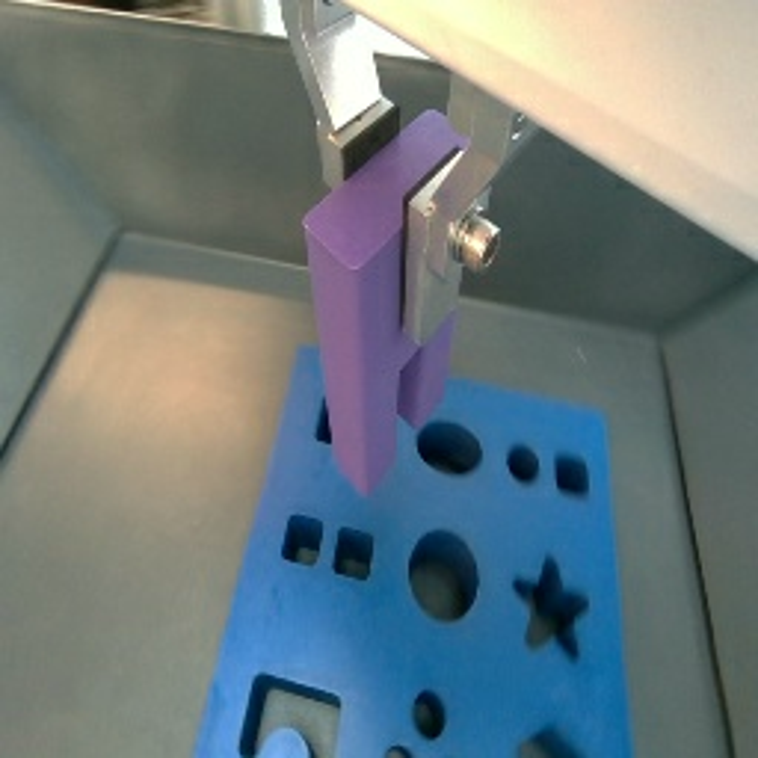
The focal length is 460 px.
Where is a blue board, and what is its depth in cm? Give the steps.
Pixel: (484, 658)
Opposite edges: (247, 553), (614, 553)
Size in the image = 614 − 247 = 367 px
Real size ≈ 23.0 cm
Depth = focal length × real size / size in the image = 460 × 23.0 / 367 = 28.8 cm
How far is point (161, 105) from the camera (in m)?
0.39
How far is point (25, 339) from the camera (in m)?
0.39
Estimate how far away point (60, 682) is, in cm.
29.4
